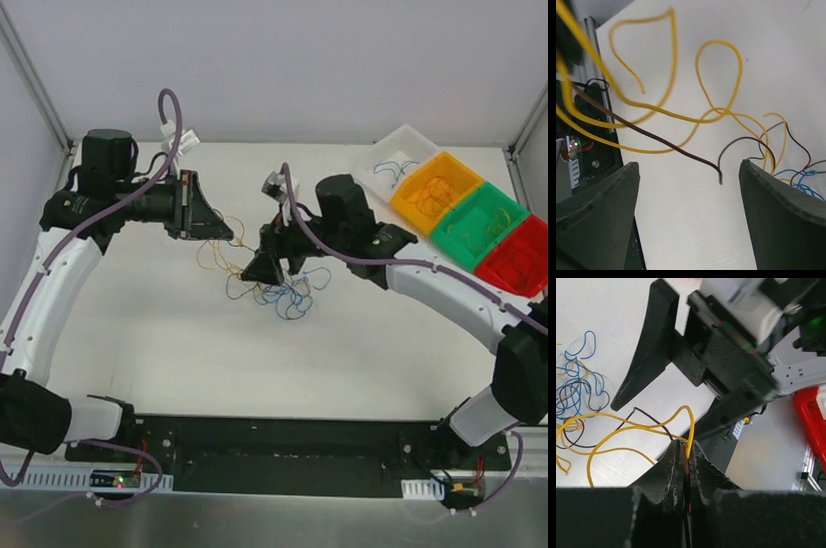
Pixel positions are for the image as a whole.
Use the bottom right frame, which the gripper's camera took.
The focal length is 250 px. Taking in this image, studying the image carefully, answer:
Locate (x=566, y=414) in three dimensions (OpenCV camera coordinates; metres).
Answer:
(-0.200, 0.002, 0.385)

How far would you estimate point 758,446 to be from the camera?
0.749 meters

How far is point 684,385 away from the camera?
22.41 inches

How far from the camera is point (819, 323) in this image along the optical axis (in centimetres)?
22.4

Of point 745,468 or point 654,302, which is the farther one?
point 745,468

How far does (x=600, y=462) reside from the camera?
41.0 cm

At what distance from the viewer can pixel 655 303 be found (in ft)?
0.568

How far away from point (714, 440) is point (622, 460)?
256 mm

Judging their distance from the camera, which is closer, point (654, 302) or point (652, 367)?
point (654, 302)

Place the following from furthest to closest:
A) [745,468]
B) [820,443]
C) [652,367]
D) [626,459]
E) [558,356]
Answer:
[820,443] → [745,468] → [626,459] → [558,356] → [652,367]

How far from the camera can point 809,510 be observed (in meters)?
0.030

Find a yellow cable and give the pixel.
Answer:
(691, 430)

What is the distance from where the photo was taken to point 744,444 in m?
0.700

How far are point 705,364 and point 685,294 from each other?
19.27 inches

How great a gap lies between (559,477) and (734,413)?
310 mm

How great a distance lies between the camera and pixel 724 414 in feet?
0.624

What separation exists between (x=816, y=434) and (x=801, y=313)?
2.873 ft

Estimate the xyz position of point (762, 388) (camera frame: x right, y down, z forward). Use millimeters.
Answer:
(47, -17, 163)
